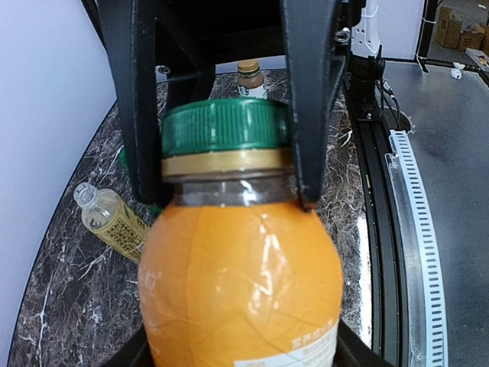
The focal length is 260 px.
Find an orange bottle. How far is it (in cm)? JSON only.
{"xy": [240, 278], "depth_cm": 5.1}
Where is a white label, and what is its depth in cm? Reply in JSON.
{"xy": [318, 353], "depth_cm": 5.4}
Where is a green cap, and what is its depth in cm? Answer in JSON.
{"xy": [230, 124], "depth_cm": 5.7}
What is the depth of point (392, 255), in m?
0.359
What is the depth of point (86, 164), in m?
0.635
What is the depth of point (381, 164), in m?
0.459
